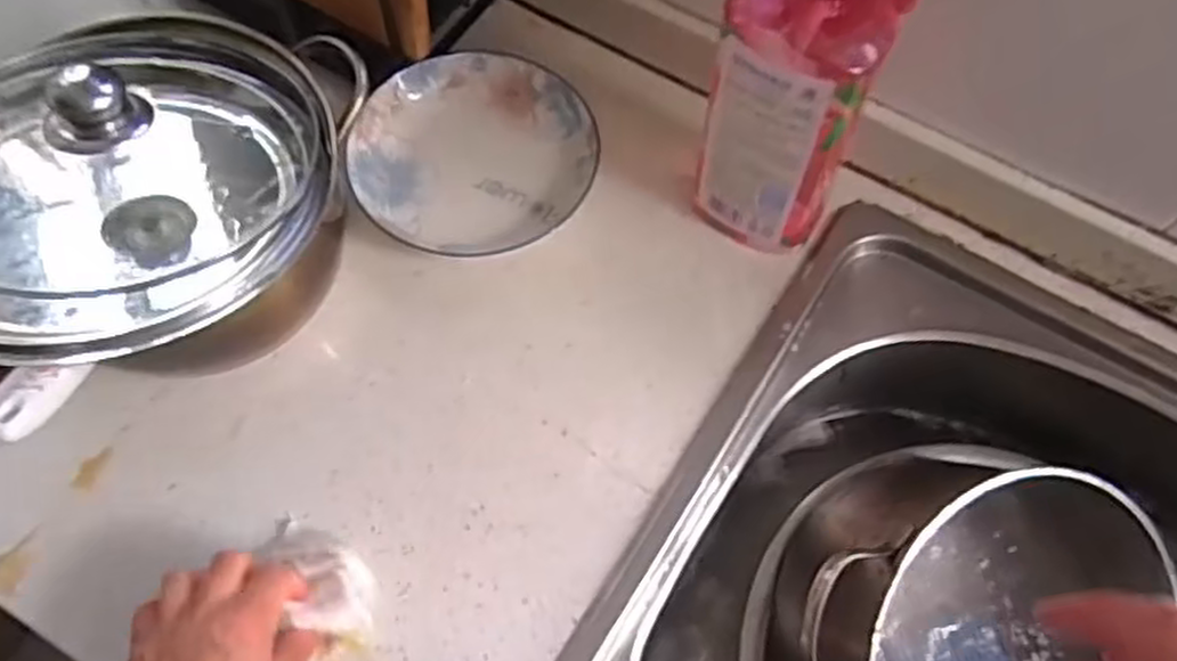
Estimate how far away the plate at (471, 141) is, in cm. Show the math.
Endpoints: (345, 154), (599, 154)
Physical span ≈ 18.5 cm
Span in the image = 599 - 345 = 254 px
Focal length ≈ 860 px
Distance = focal length * physical span / span in the image = 860 * 18.5 / 254 = 62.6 cm
